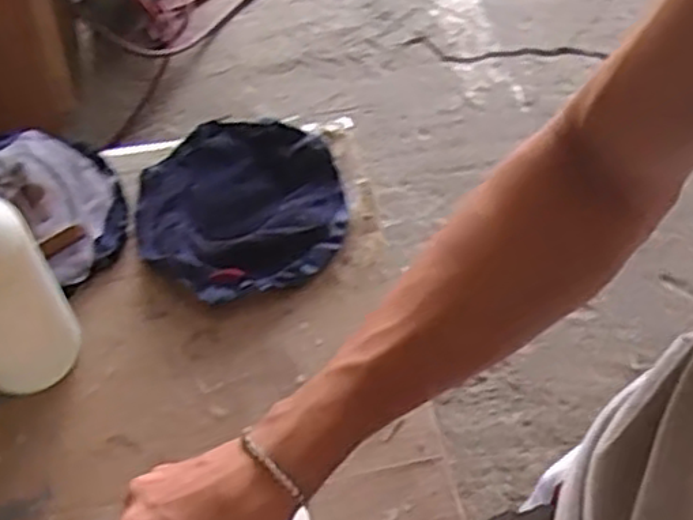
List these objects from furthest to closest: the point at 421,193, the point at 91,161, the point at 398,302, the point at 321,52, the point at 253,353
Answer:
the point at 321,52 > the point at 421,193 > the point at 91,161 > the point at 253,353 > the point at 398,302

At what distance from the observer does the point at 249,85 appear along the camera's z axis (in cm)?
179.7

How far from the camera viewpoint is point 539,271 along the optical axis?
1.341 feet

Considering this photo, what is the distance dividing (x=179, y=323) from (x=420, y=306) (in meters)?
0.24

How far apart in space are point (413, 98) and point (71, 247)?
1281 millimetres

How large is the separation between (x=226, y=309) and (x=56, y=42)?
3.982 feet

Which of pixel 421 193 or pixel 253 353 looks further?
pixel 421 193

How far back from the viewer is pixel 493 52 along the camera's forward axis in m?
1.88

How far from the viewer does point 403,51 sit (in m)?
1.87

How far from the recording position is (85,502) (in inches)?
20.30

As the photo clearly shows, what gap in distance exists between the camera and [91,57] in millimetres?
1671

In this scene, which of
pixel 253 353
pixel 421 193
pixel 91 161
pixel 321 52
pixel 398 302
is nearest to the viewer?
pixel 398 302

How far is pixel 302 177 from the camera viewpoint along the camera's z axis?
634mm

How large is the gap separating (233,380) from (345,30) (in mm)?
1456

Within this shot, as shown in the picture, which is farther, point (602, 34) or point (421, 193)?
point (602, 34)

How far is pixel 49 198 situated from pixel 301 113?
3.757ft

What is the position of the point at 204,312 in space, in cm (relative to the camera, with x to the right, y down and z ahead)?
(-10.3, 3.8, 59.3)

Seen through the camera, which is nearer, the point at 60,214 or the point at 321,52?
the point at 60,214

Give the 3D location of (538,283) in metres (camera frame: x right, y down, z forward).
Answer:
(0.094, 0.012, 0.412)

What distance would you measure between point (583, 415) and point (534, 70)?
0.81 metres

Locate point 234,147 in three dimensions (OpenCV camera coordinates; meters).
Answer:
(-0.087, -0.087, 0.631)

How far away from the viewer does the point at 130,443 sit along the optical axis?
537 mm

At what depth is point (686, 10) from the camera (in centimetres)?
30.4
